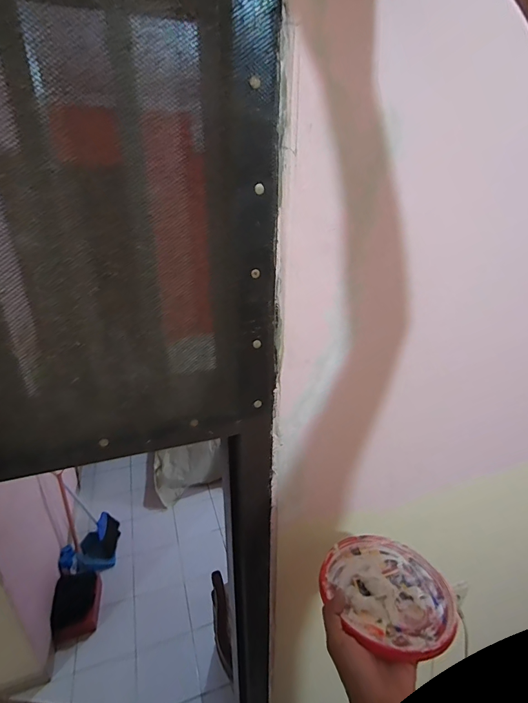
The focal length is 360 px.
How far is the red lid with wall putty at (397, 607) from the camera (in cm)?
46.1
